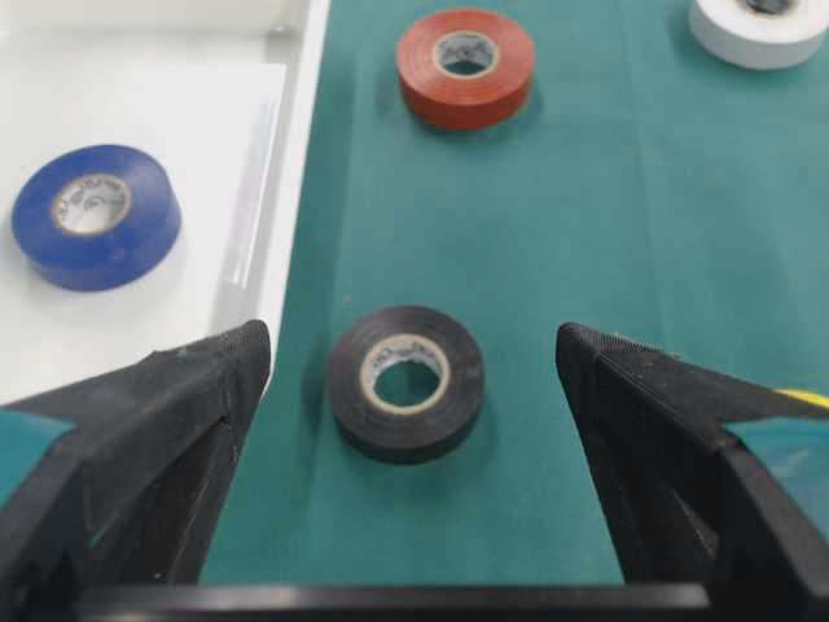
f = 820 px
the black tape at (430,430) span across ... 6.4 centimetres
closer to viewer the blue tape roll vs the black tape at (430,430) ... the black tape
